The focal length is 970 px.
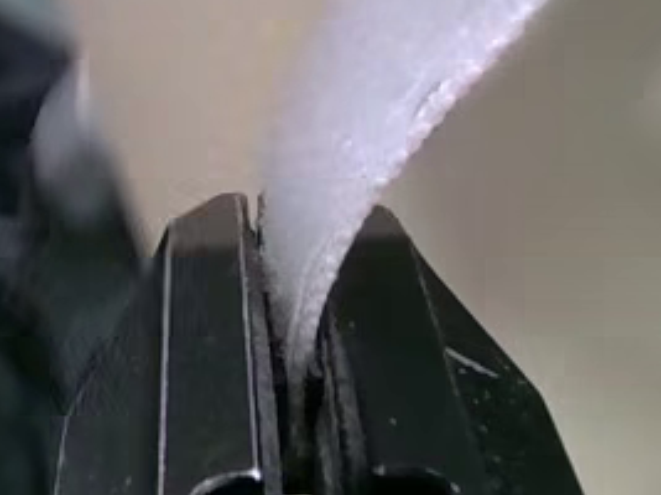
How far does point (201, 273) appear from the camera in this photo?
0.250 feet

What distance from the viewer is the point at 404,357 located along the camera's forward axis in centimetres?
7.1

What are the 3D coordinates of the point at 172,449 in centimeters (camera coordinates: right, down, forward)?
(-1.0, 1.3, 6.4)

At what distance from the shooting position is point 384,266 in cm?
7.7

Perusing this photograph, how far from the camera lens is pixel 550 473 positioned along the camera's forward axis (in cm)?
6.6

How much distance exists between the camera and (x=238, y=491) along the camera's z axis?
6.3 centimetres

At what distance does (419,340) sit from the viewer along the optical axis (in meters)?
0.072

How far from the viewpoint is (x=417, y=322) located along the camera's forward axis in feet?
0.240

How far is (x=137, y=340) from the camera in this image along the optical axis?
72mm

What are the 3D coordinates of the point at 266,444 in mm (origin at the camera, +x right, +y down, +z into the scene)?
(-4, 13, 65)

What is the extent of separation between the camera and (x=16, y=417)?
249 millimetres
